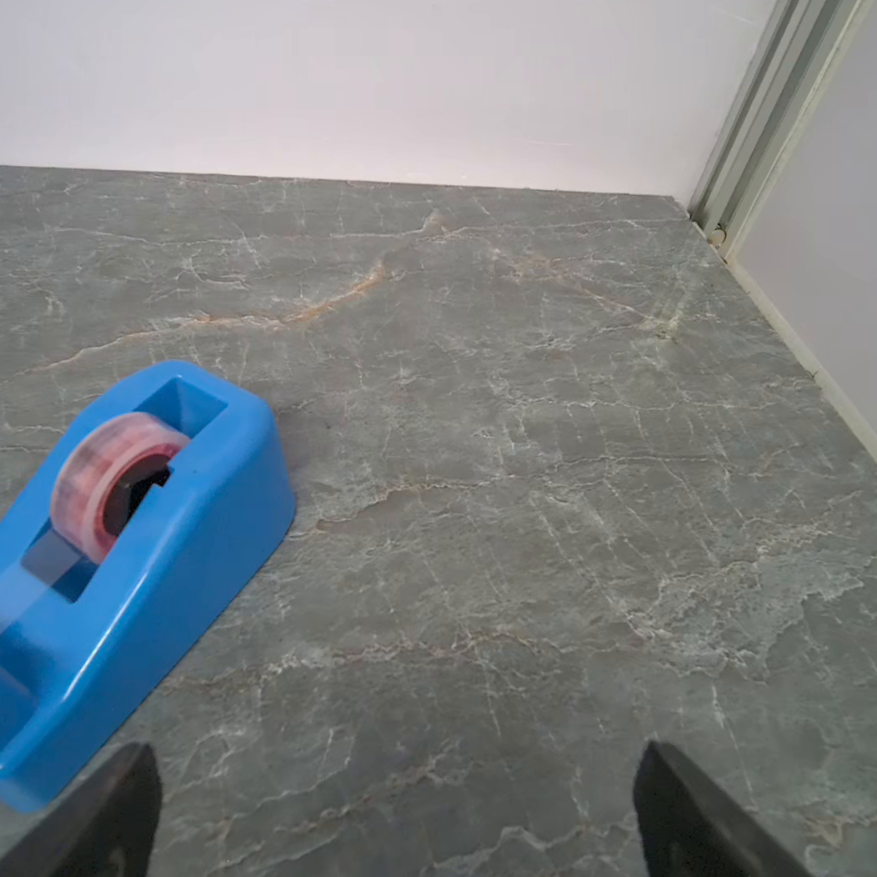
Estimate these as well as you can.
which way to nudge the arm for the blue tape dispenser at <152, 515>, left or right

left

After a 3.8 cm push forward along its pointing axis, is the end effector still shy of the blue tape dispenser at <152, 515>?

yes

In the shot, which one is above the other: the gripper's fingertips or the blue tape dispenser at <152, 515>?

the blue tape dispenser at <152, 515>

